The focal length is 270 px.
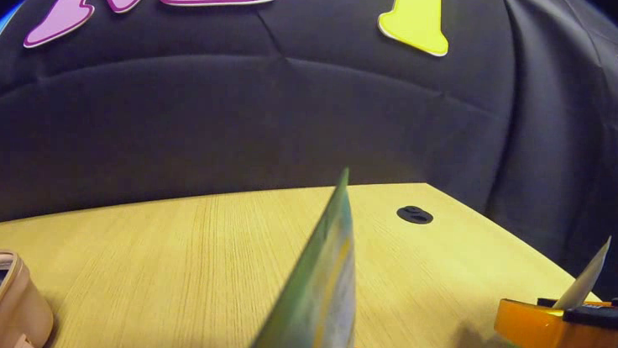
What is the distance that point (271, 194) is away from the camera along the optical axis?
404mm

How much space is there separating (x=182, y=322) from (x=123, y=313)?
0.196 feet

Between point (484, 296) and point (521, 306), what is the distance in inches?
4.21

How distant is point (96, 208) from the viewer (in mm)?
324

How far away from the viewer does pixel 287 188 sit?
41.9cm

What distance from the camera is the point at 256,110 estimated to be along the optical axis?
13.66 inches

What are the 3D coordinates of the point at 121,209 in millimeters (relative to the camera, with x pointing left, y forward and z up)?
(282, 330, -45)

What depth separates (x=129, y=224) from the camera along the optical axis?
0.969ft

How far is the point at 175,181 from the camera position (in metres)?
0.354

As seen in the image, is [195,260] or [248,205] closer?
[195,260]

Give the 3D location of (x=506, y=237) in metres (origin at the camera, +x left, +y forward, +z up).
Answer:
(-0.332, 0.350, -0.099)

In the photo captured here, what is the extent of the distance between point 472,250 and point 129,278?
41.9cm

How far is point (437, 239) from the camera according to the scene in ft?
1.078

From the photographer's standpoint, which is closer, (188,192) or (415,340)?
(415,340)

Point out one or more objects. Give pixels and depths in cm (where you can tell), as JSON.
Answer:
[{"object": "green skin care tube", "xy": [297, 343]}, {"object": "wooden bench", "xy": [171, 276], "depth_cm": 21.6}, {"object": "pink suitcase", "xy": [12, 334]}]

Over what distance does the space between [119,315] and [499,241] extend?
0.499m

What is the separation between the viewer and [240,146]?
1.197ft

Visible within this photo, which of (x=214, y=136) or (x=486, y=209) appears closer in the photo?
(x=214, y=136)
